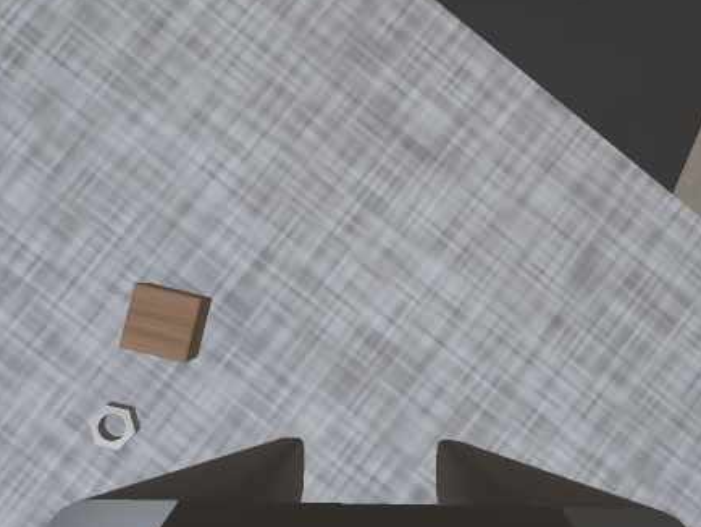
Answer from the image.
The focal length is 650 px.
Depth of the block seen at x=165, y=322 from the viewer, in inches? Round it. 10 in
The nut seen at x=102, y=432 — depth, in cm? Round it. 26 cm
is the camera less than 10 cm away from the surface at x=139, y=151 No
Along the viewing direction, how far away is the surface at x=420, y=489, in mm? 271 mm
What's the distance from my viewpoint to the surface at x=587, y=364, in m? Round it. 0.28 m
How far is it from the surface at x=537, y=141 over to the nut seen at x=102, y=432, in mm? 216 mm
